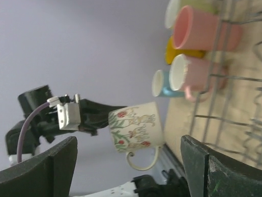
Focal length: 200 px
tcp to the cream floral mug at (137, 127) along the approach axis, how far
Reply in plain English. The forward offset of the cream floral mug at (137, 127) from the gripper's fingertips along the approach axis is 6.6 in.
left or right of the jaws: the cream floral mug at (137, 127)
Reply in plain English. To center on the cream floral mug at (137, 127), the arm must translate right.
